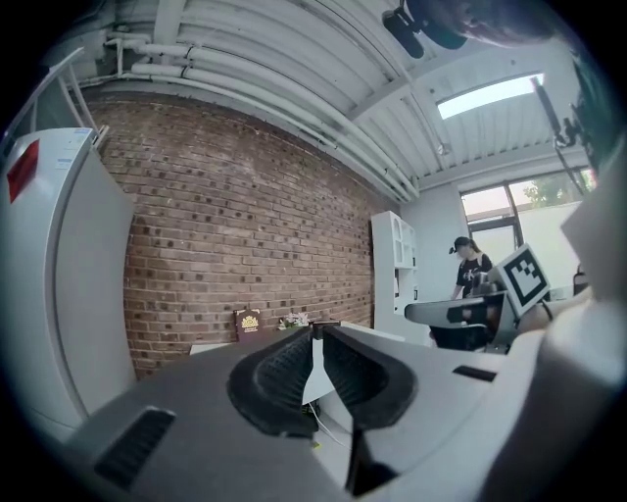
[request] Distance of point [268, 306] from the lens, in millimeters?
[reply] It's about 952 millimetres away.
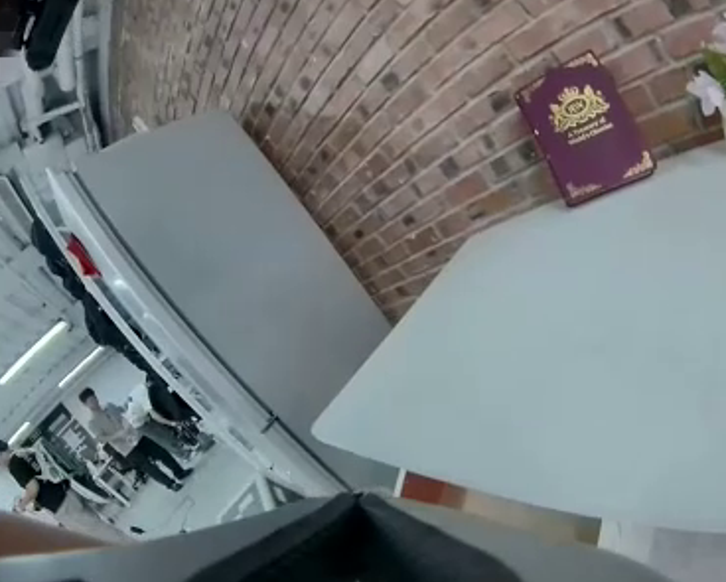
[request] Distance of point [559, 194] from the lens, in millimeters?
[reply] It's about 555 millimetres away.
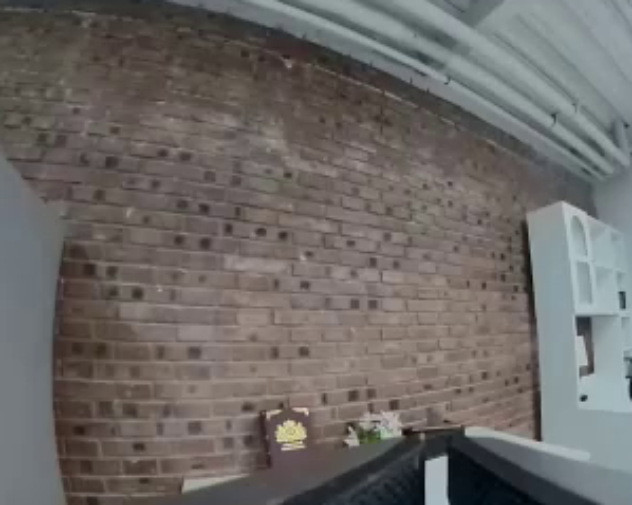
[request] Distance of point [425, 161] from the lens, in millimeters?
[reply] It's about 1537 millimetres away.
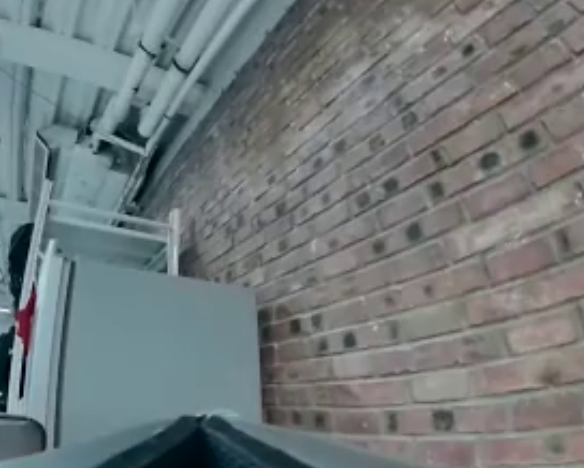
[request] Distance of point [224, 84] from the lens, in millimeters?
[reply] It's about 1545 millimetres away.
